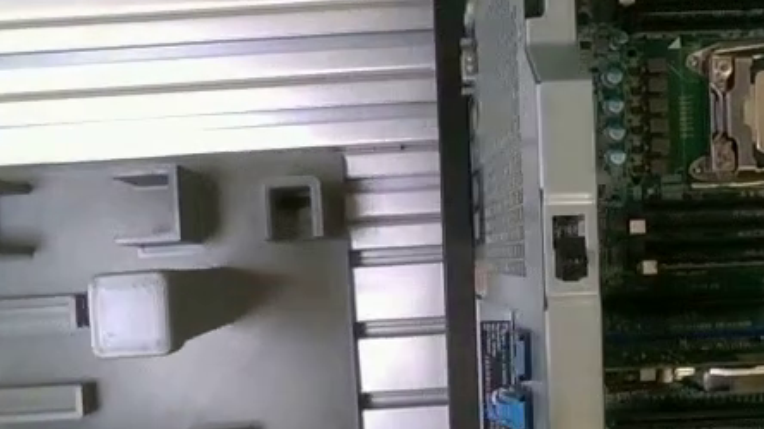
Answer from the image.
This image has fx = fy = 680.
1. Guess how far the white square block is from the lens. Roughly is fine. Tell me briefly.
Estimated at 23cm.
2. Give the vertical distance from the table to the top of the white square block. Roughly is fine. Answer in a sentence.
It reaches 14cm.
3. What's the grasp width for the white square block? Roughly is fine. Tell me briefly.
Maybe 3cm.
